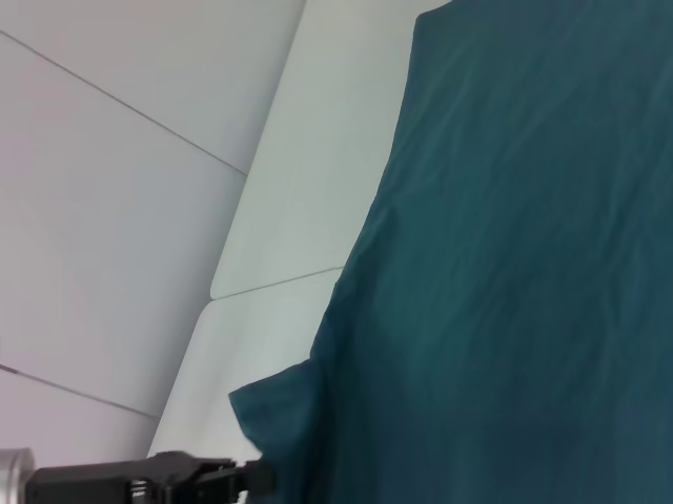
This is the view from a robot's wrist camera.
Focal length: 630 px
In this image, the point at column 328, row 382 is behind the point at column 654, row 480 by roughly 24 centimeters.
Relative to the camera, the point at column 34, row 443 sits at a depth of 77 centimeters.
The point at column 329, row 462 has a depth from the camera of 51 centimeters.
Checking the point at column 352, row 285 against the point at column 384, row 123, the farther from the camera turns out to be the point at column 384, row 123.
The photo places the point at column 205, row 294 at a depth of 92 centimeters.
